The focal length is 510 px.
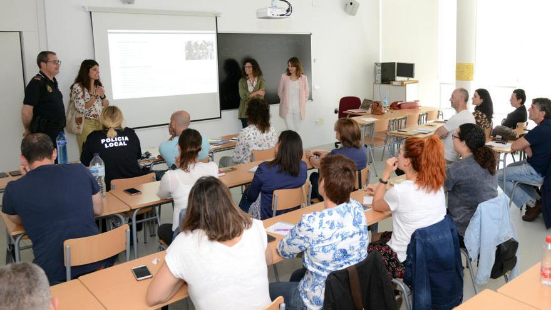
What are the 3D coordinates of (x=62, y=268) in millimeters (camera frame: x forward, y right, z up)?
(3184, -1332, -712)

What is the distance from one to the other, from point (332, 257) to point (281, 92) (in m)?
6.56

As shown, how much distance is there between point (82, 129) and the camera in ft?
22.3

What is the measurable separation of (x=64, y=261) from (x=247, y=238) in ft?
4.53

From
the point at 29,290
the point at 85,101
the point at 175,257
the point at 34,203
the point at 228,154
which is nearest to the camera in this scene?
the point at 29,290

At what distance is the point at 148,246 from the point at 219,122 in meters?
3.82

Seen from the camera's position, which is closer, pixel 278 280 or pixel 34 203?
pixel 34 203

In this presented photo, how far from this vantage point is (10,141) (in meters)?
6.77

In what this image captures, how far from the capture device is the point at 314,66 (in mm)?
9867

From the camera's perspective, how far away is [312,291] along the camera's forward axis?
274 centimetres

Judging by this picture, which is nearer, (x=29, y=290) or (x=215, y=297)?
(x=29, y=290)

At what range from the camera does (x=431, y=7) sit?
10.9m

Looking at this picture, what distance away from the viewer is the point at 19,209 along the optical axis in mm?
3105

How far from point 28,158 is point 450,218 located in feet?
8.86

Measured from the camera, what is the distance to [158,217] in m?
4.92

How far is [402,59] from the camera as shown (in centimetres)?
1148

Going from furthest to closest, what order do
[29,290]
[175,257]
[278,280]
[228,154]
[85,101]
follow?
[228,154]
[85,101]
[278,280]
[175,257]
[29,290]

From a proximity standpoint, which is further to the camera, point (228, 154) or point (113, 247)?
point (228, 154)

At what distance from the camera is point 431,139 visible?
340 centimetres

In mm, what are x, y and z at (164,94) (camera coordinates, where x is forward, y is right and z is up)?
(7977, -1740, 941)

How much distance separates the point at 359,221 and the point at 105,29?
566 cm

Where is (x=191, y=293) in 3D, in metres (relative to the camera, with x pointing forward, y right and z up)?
(2.39, -0.39, -0.65)

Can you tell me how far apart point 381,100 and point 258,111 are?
5.79 m
